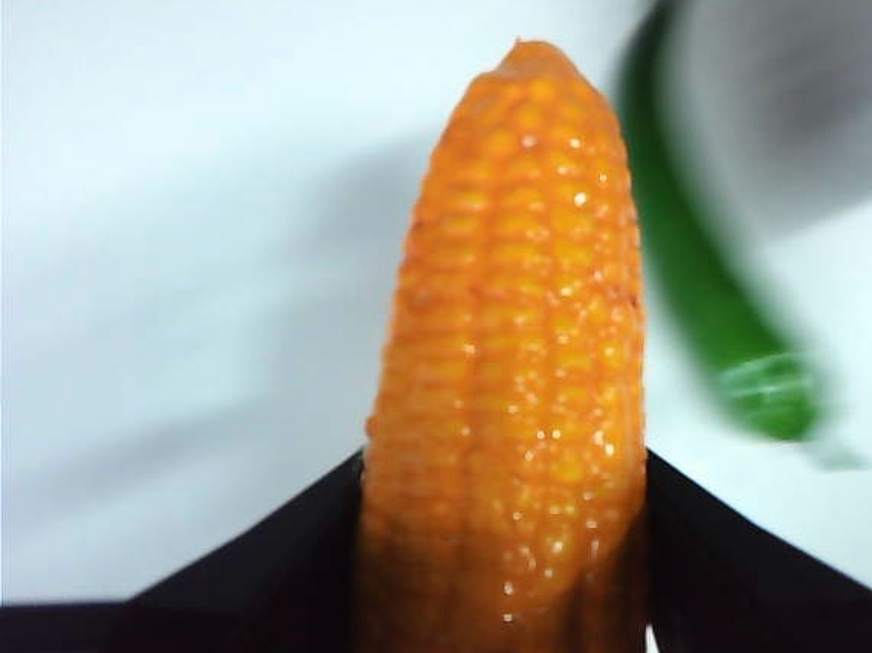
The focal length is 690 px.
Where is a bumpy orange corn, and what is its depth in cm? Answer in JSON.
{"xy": [500, 563], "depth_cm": 9.2}
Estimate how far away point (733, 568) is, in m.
0.085
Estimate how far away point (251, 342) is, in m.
0.213
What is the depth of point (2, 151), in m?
0.207
